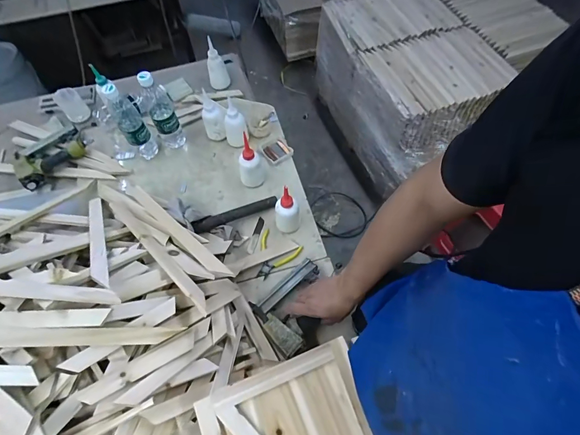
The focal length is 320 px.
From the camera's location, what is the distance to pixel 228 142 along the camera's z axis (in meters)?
0.92

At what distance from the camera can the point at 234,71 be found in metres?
1.11

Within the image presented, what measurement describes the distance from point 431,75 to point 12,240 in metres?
1.38

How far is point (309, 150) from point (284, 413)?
56.65 inches

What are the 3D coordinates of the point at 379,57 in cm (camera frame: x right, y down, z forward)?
(36.1, -64.7, 130.7)

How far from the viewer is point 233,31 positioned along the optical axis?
233.3 cm

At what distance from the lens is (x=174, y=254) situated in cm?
66.3

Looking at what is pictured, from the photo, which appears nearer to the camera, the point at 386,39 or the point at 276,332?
the point at 276,332

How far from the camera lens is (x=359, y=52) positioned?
4.366 feet

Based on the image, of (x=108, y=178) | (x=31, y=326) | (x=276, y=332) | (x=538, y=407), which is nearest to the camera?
(x=538, y=407)

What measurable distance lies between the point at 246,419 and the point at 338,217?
1.16 meters

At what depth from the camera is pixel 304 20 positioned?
6.021ft

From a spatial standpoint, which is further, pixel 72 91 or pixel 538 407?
pixel 72 91

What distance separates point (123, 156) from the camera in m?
0.94

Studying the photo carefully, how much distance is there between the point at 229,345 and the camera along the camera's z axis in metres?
0.65

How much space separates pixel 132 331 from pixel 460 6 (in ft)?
5.77

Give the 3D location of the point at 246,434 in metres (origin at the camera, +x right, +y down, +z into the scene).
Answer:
(-0.065, 0.323, 0.481)

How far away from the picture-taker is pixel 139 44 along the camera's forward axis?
6.636ft

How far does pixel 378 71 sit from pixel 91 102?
3.364 feet

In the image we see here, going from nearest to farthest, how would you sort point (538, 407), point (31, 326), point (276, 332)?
1. point (538, 407)
2. point (31, 326)
3. point (276, 332)

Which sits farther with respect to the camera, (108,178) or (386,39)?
(386,39)

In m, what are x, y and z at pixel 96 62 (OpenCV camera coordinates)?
(-1.396, -1.118, 2.332)

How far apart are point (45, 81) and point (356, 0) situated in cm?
181.7
